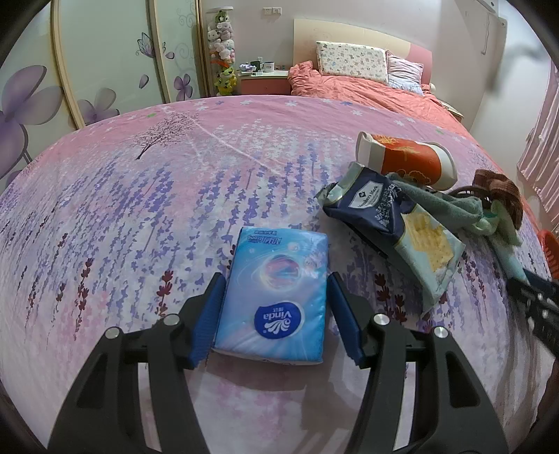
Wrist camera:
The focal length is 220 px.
### Find a pink bed. Give the pixel, then the depth in inches. If it isn't there, say can't see it.
(367, 91), 49.0 in

### Where in the image do you see the tipped red-and-white paper cup, and how far from the camera (in inches)? If it isn't there, say can't see it.
(405, 159), 5.7 in

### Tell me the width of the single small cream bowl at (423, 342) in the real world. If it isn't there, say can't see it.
can't see it

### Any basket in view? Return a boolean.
False

### Does this frame include the torn cracker bag? Return a boolean.
True

### At which pixel can you see the blue Vinda tissue pack, and how far away, in inches? If it isn't there, say can't see it.
(275, 290), 3.9 in

